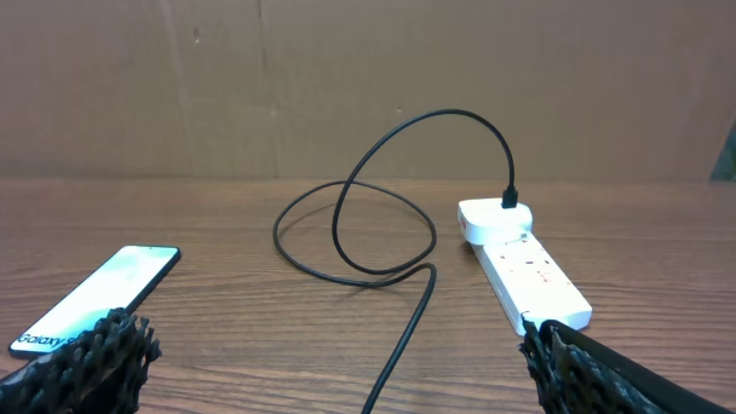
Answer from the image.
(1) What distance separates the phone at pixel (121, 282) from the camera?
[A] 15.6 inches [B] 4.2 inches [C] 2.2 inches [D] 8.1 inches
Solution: [A]
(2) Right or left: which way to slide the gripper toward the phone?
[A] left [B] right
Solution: [A]
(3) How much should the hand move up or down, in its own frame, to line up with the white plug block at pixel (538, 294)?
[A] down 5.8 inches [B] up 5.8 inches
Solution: [A]
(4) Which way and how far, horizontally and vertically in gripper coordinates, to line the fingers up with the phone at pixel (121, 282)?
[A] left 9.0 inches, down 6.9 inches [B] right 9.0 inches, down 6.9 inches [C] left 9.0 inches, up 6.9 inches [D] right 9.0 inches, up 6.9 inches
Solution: [A]
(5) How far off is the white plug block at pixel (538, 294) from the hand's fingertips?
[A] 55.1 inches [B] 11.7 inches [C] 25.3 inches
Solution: [B]
